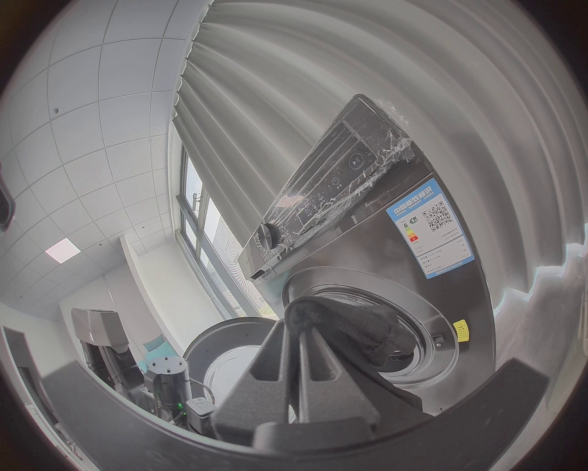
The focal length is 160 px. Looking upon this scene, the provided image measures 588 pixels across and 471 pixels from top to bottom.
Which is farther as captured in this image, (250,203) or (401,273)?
(250,203)

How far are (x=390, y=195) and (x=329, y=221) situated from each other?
3.63 inches

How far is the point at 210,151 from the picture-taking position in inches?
43.83

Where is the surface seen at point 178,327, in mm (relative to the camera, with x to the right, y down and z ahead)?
(-2411, 1905, 2560)

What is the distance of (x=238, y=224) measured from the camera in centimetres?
117.2

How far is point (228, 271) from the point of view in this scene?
2.624 m

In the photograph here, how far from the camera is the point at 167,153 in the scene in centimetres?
176.3

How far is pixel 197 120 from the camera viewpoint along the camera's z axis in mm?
1030

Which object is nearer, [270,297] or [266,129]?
[270,297]

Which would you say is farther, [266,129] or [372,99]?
[266,129]

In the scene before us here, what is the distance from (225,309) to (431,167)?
151.99 inches

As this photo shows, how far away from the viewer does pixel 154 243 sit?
9.925 ft

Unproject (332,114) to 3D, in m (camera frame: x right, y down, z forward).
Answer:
(0.156, -0.489, 0.541)

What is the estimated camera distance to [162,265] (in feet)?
9.780

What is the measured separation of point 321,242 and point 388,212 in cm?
11.6

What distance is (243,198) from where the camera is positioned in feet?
3.504

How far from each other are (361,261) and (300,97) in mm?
740
